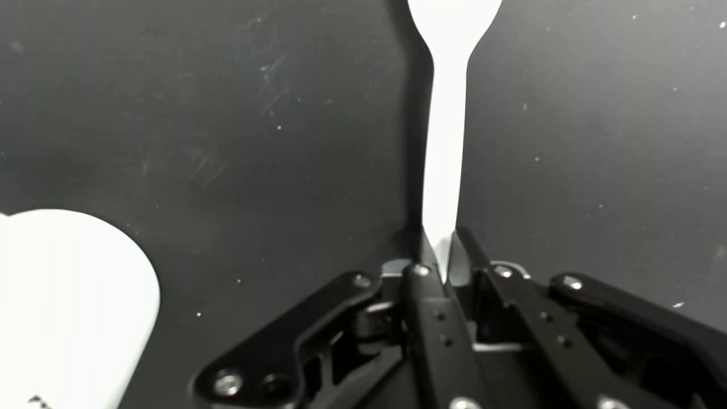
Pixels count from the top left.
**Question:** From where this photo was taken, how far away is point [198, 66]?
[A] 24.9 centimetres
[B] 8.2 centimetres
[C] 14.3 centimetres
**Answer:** C

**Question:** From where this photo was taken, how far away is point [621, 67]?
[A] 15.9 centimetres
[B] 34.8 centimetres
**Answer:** A

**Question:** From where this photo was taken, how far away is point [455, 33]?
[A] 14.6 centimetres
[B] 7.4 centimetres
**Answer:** A

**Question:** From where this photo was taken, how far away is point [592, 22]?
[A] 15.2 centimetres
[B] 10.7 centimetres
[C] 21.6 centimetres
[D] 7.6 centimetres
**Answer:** A

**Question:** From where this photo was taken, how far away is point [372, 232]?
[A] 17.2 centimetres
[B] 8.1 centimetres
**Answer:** A

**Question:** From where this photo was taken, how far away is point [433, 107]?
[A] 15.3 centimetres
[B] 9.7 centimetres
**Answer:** A

